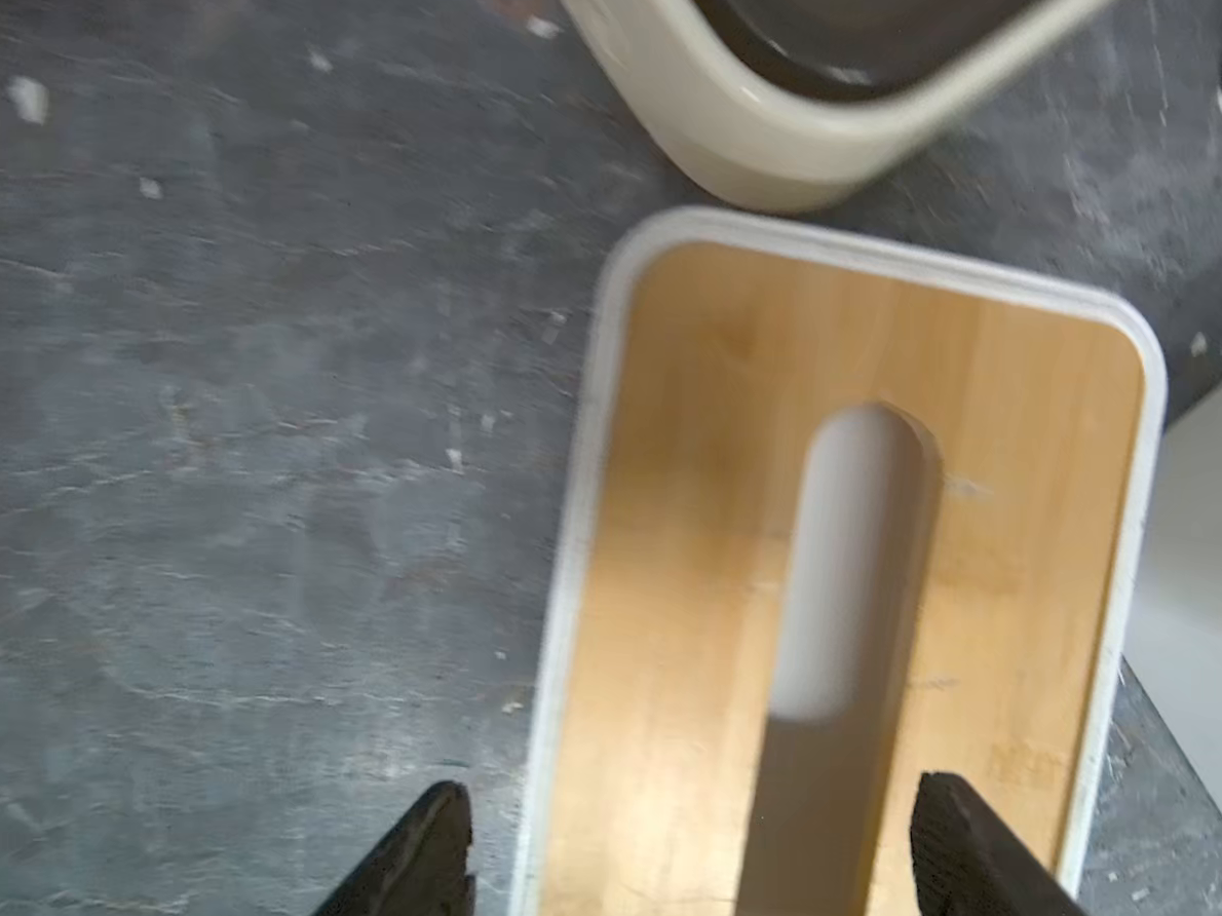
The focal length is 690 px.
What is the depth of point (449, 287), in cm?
18.9
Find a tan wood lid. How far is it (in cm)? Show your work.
Pixel: (695, 488)
Endpoints: (545, 633), (1106, 726)
Size in the image = √((1106 − 545)² + (726 − 633)²) = 569 px
Actual size ≈ 12.7 cm
Depth = focal length × actual size / size in the image = 690 × 12.7 / 569 = 15.4 cm
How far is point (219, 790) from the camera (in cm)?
19.0
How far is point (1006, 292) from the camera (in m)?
0.15
